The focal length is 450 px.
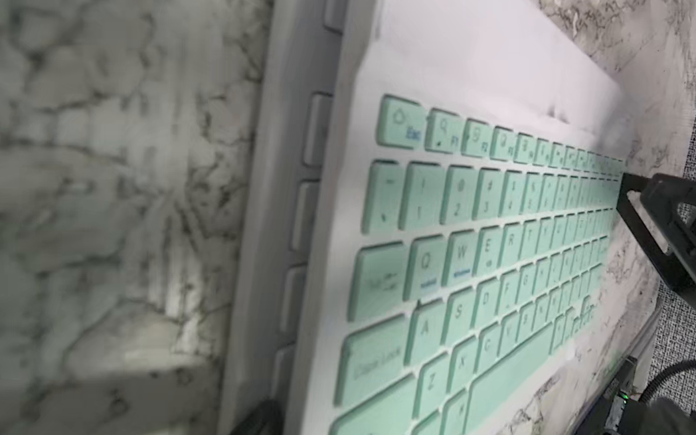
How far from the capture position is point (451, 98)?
10.4 cm

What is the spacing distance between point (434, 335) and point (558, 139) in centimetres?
9.4

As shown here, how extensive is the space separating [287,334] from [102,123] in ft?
0.176

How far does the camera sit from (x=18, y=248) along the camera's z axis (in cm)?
7.4

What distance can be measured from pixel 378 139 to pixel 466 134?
0.035m

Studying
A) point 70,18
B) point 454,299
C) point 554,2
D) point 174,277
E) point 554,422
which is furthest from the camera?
point 554,422

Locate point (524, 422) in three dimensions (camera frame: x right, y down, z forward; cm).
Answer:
(10.2, 10.9, 25.0)

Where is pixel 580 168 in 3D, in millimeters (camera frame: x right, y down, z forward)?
(110, -21, 191)

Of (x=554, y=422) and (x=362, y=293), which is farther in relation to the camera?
(x=554, y=422)

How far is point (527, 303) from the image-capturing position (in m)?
0.175

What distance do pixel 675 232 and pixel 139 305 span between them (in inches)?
7.64

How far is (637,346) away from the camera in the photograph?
0.503 m

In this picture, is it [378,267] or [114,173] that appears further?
[378,267]

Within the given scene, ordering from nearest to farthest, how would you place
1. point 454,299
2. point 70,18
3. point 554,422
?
1. point 70,18
2. point 454,299
3. point 554,422

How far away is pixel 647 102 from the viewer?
300 millimetres

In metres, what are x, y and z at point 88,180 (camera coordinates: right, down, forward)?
(-0.036, -0.006, 0.077)

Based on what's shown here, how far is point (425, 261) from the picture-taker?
0.366 ft

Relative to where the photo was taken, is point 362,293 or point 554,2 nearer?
point 362,293

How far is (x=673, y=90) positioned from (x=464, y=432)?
1.277 ft

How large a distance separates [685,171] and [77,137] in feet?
2.425

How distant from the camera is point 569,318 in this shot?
22.7 centimetres

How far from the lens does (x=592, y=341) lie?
32.5 cm

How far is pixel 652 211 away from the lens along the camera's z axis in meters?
0.177
